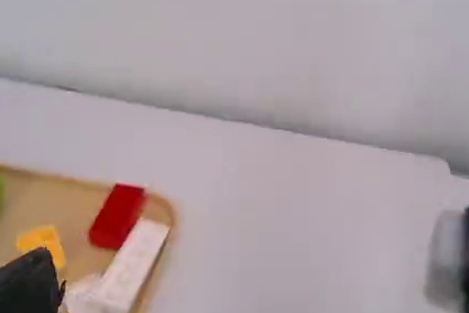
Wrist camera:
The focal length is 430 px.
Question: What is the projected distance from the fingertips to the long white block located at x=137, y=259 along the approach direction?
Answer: Close to 21.6 centimetres.

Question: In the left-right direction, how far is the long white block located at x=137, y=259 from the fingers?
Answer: Should be 11.6 centimetres left.

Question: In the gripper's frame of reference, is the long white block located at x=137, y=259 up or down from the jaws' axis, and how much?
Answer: It's 21.3 centimetres down.

